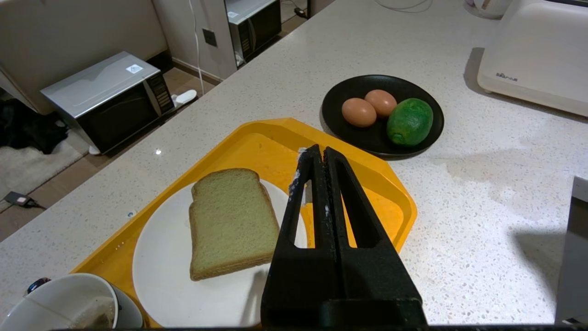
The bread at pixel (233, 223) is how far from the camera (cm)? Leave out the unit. 37.2
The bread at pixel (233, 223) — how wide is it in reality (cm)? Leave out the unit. 10.3
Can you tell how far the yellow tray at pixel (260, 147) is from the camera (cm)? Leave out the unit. 48.6
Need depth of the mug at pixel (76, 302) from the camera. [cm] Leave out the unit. 28.4
